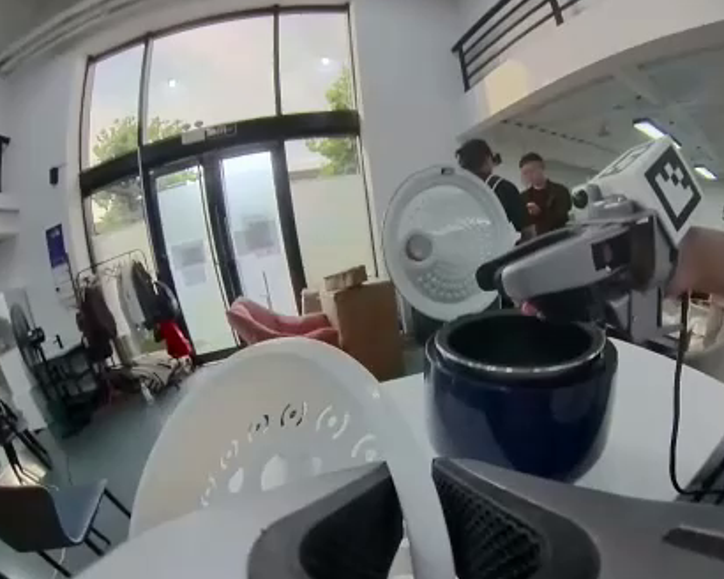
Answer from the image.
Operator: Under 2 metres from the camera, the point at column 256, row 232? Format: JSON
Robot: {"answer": false}
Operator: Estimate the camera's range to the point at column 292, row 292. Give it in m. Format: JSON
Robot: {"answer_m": 3.29}
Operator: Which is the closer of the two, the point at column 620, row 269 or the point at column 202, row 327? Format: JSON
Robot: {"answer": "point at column 620, row 269"}
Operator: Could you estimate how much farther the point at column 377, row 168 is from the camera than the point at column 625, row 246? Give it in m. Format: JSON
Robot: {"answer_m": 2.91}
